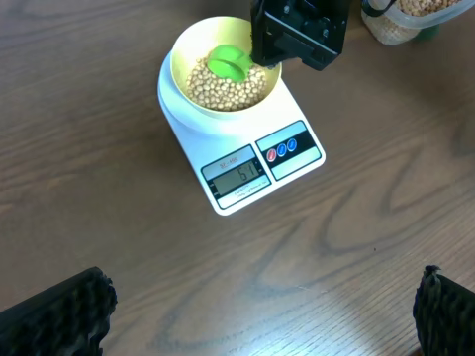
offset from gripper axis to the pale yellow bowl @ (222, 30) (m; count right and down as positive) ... (-0.05, -0.06)
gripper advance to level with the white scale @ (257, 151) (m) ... 0.29
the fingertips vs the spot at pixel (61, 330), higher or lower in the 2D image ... higher
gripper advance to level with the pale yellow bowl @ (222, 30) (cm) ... 33
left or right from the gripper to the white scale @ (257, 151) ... left
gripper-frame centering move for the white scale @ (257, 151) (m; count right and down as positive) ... (-0.01, 0.07)
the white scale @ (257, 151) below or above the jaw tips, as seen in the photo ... above
